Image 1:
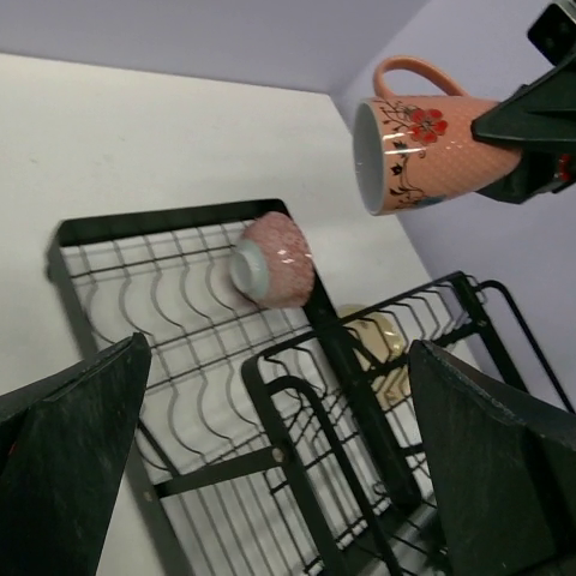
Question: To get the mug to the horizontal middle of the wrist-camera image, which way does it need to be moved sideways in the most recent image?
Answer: Left

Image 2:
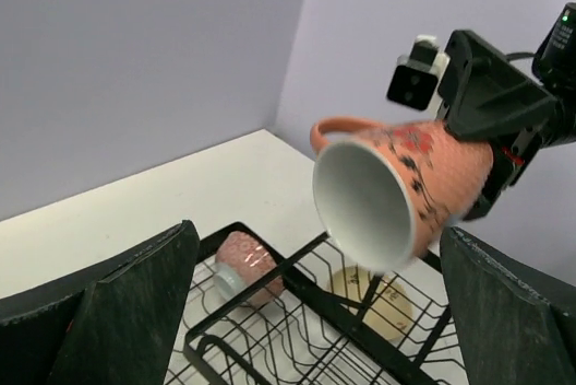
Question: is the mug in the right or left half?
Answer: Right

